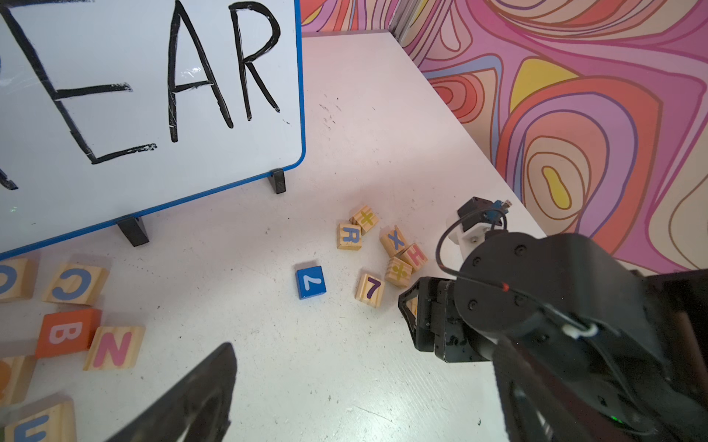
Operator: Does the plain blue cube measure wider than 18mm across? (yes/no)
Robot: Yes
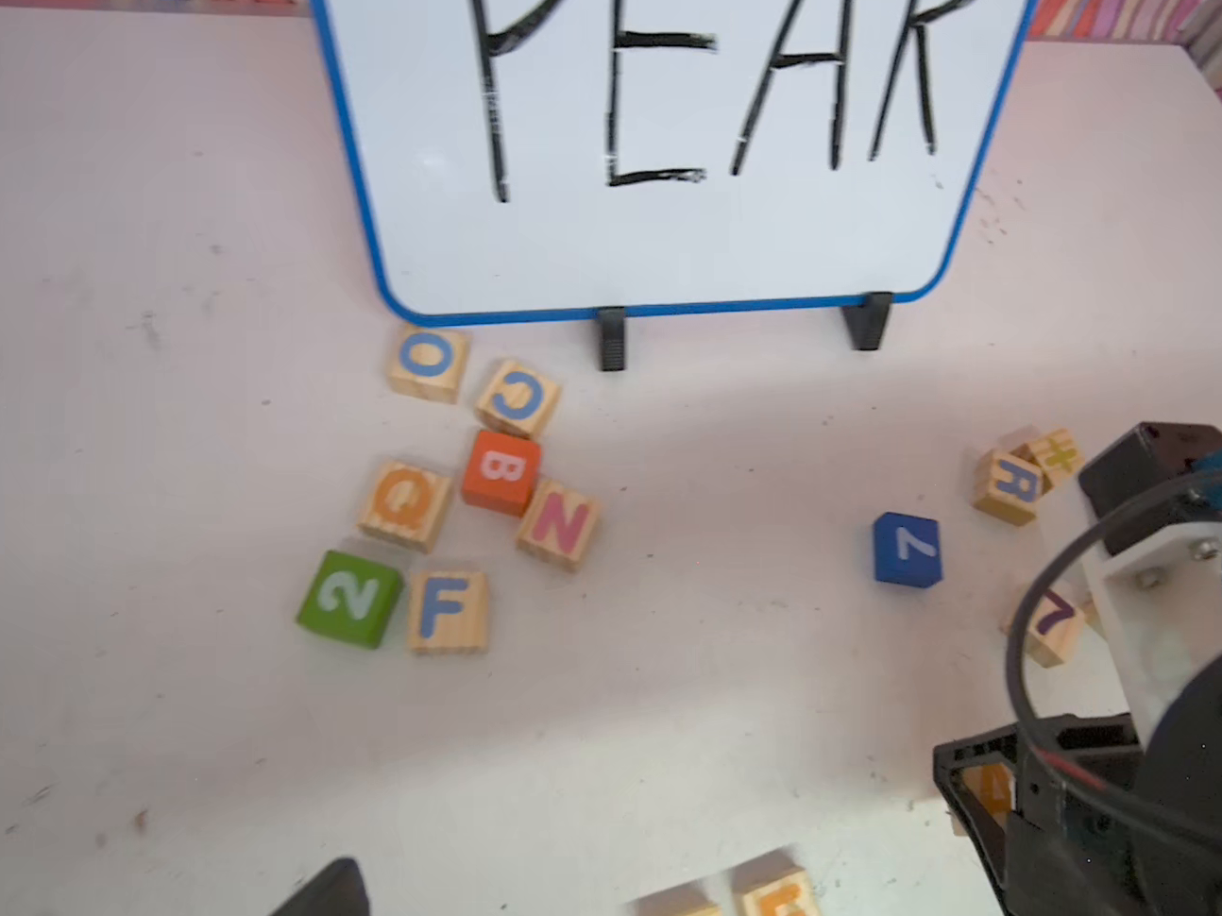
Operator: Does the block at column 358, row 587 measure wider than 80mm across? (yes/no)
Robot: No
